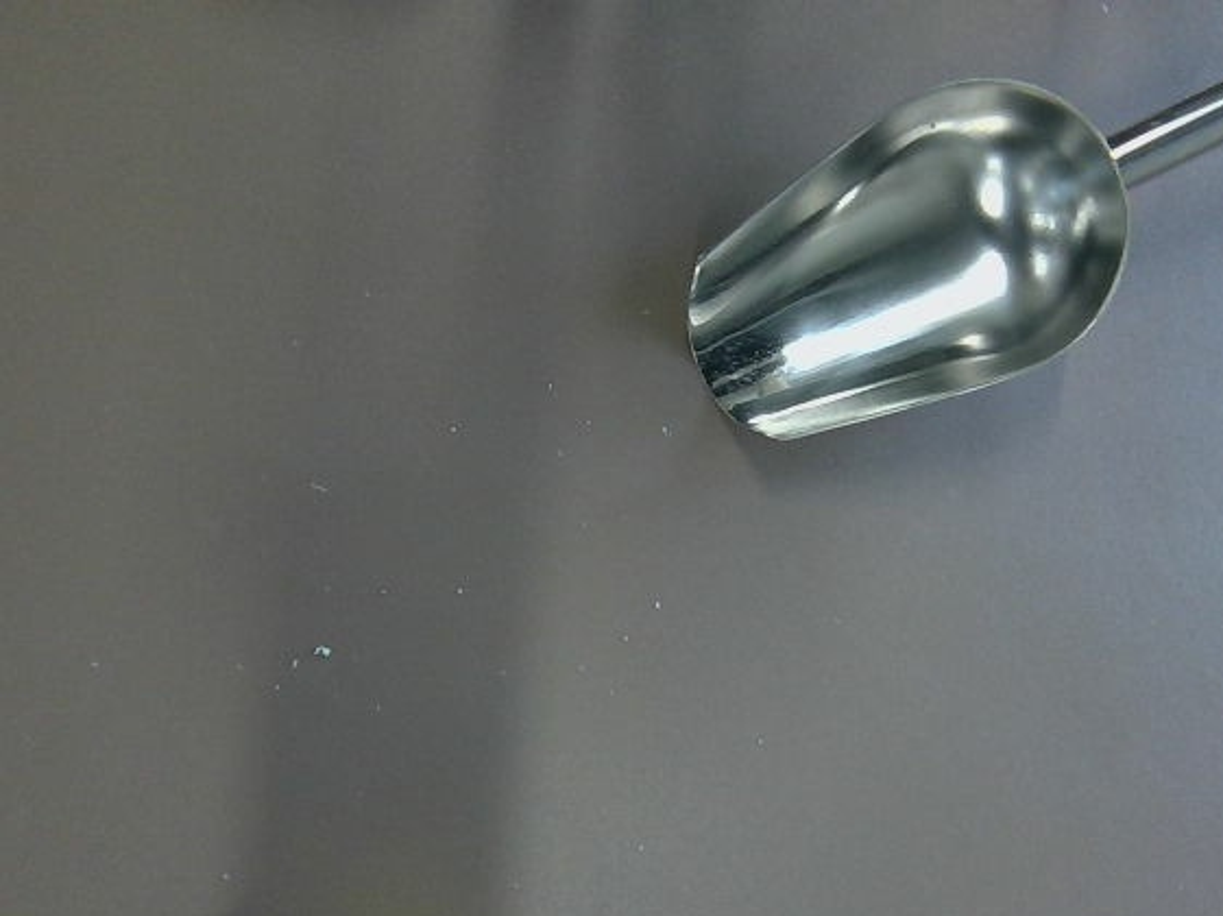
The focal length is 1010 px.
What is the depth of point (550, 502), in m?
0.360
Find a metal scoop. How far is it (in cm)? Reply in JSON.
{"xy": [918, 260], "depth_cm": 34.0}
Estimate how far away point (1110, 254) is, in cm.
32.8
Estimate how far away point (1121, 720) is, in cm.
36.7
